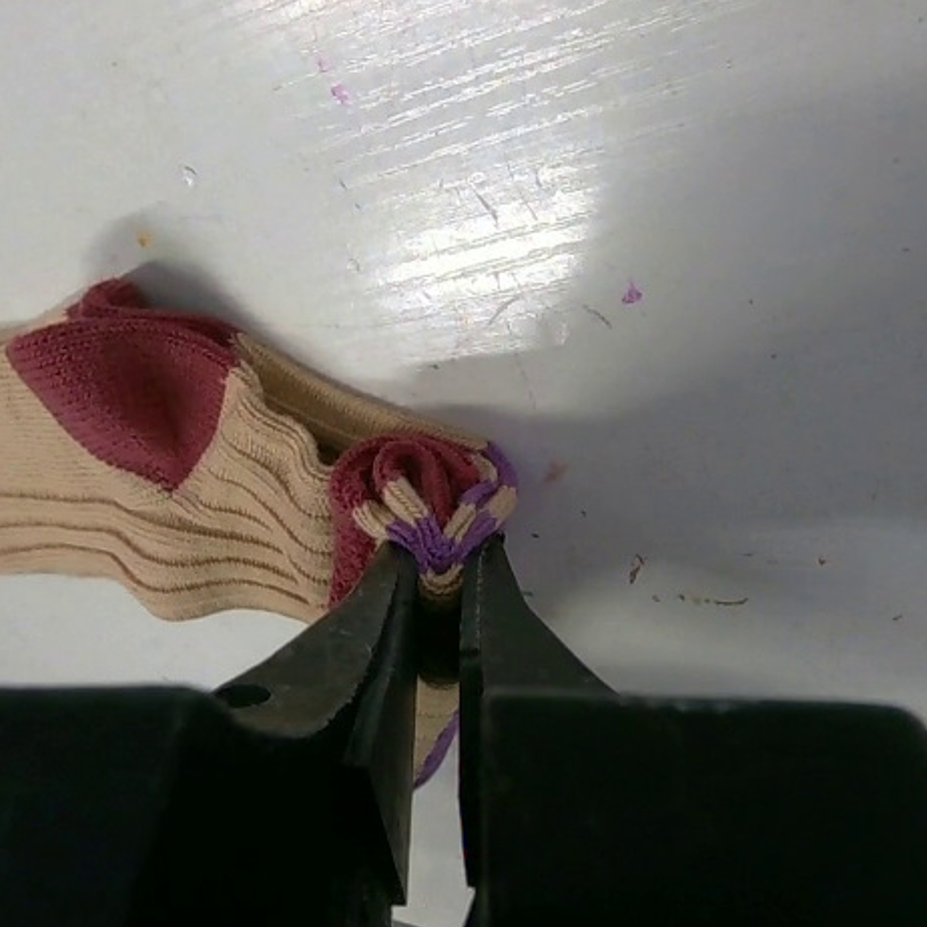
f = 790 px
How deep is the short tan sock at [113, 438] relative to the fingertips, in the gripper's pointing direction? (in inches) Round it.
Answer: Looks like 1 inch.
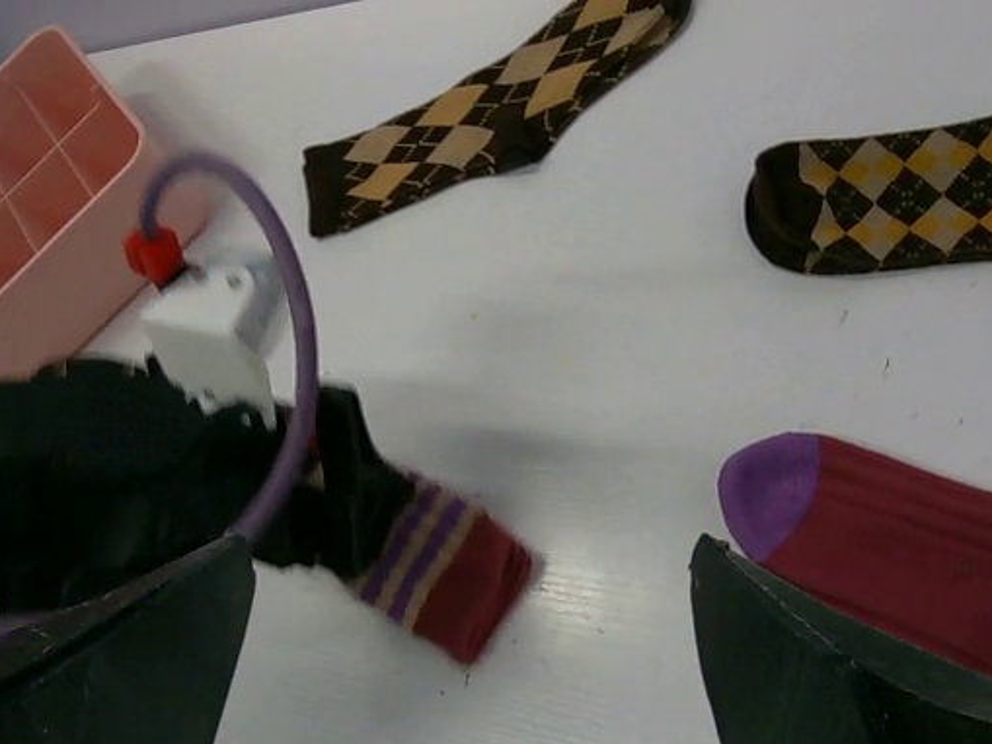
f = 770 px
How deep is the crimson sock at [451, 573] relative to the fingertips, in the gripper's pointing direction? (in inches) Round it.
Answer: Looks like 5 inches.
